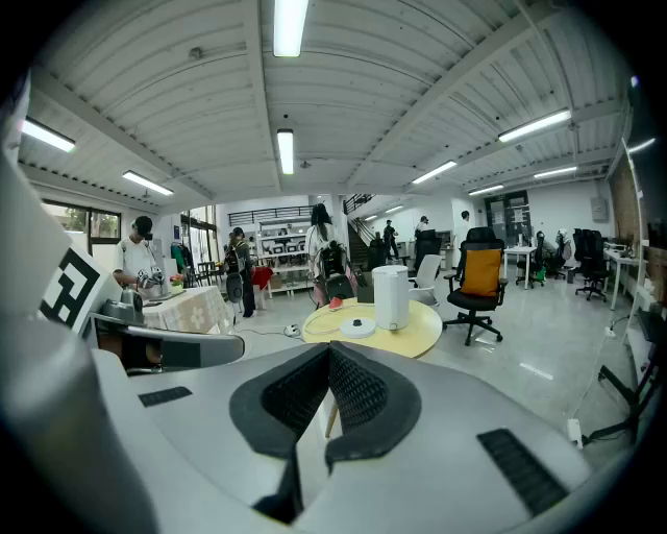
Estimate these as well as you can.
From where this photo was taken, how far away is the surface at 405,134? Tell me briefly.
The camera is separated from the surface at 405,134 by 188.4 centimetres.
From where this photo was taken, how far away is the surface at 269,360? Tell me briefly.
The camera is separated from the surface at 269,360 by 7.0 centimetres.
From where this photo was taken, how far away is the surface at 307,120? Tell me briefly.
The camera is separated from the surface at 307,120 by 170.9 centimetres.
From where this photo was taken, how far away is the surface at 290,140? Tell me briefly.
The camera is separated from the surface at 290,140 by 168.1 centimetres.
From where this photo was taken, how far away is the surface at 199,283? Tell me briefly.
The camera is separated from the surface at 199,283 by 391.0 centimetres.
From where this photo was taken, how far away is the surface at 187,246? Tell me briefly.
The camera is separated from the surface at 187,246 by 383.5 centimetres.
